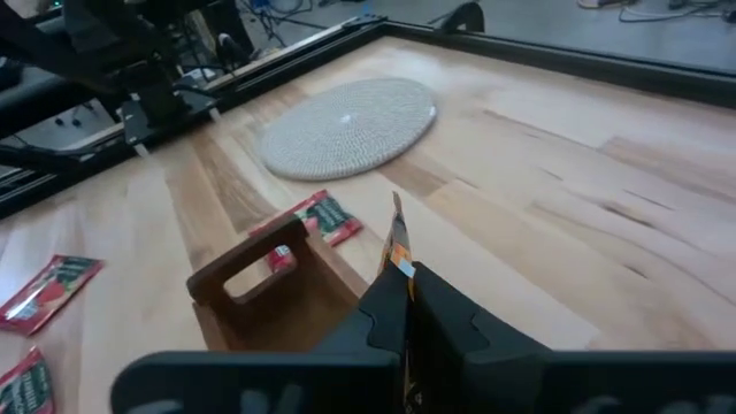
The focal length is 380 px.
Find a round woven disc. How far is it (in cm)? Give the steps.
Location: (357, 124)
Edge pixels: (264, 163), (430, 97)
Size in the image = √((430 - 264)² + (163 - 97)²) = 179 px
Actual size ≈ 18.7 cm
Distance from the camera = focal length × actual size / size in the image = 380 × 18.7 / 179 = 39.7 cm
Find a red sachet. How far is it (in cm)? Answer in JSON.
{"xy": [44, 294], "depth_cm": 31.8}
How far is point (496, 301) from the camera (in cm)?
21.3
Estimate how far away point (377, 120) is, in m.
0.39
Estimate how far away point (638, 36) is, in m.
2.16
